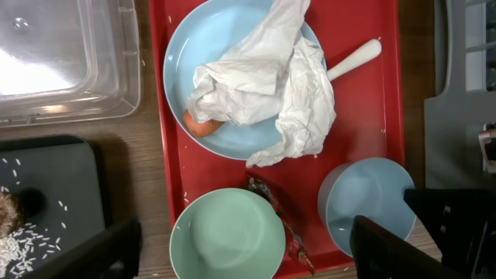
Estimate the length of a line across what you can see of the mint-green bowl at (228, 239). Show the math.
Real size ≈ 11.5 cm
Opposite edges: (172, 233), (284, 233)
Size in pixels = 284 - 172 = 112 px
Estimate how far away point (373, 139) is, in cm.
33.2
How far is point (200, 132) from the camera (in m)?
0.257
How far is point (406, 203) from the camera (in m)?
0.293
